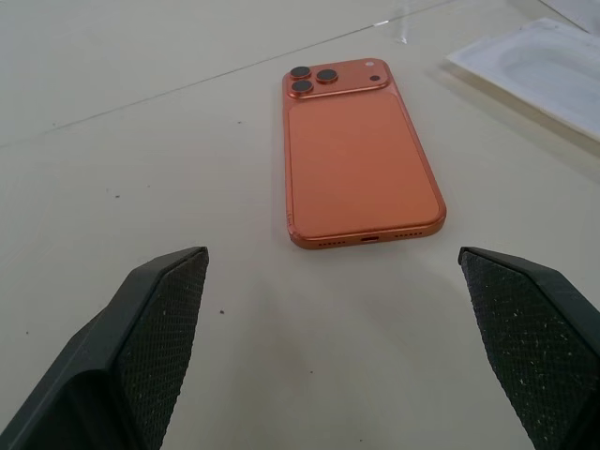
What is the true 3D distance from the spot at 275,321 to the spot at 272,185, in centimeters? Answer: Close to 8cm.
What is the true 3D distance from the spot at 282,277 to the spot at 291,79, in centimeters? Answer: Close to 16cm.
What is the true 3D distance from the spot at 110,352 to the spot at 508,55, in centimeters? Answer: Close to 30cm.
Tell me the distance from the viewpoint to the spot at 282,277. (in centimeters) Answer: It's about 16cm away.
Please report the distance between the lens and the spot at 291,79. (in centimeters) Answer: Roughly 26cm from the viewpoint.
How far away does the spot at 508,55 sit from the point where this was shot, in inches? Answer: About 10in.
